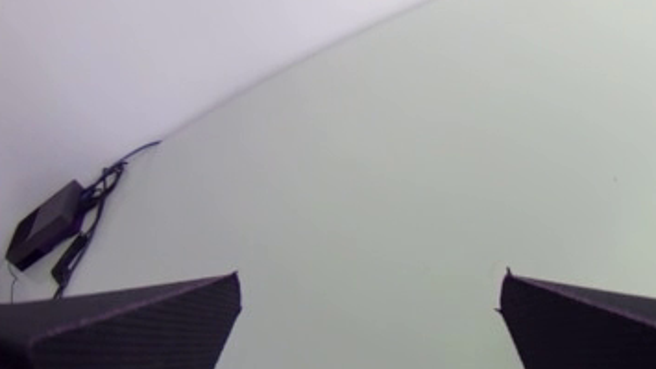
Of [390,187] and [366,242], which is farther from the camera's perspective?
[390,187]

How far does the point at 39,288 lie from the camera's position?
2.178ft

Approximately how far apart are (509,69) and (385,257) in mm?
308

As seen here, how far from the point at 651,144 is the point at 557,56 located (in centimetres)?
20.1

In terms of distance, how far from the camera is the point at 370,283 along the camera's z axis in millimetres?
386

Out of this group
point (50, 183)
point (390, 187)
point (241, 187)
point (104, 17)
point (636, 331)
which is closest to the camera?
point (636, 331)

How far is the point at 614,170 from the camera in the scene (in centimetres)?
33.8

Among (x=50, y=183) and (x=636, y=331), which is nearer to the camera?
(x=636, y=331)

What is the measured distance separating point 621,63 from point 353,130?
0.37 m

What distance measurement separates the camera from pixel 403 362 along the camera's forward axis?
0.32 metres

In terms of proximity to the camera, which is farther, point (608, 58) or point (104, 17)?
point (104, 17)

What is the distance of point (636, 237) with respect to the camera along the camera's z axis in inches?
11.30

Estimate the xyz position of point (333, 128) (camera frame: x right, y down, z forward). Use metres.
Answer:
(0.007, -0.078, 0.580)

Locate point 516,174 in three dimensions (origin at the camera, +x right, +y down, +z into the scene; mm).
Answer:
(189, -10, 393)

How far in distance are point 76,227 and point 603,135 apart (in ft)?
2.88

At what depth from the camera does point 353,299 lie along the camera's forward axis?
0.38 metres

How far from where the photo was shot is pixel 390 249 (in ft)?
1.32

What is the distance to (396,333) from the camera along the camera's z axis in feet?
1.11

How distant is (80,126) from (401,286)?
72.5cm

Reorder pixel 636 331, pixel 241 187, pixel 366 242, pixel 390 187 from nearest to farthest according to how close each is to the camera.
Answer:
pixel 636 331 → pixel 366 242 → pixel 390 187 → pixel 241 187

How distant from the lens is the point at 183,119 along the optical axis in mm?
804

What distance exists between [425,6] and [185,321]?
2.534ft

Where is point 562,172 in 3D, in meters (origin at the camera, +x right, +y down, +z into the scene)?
(0.230, -0.011, 0.367)
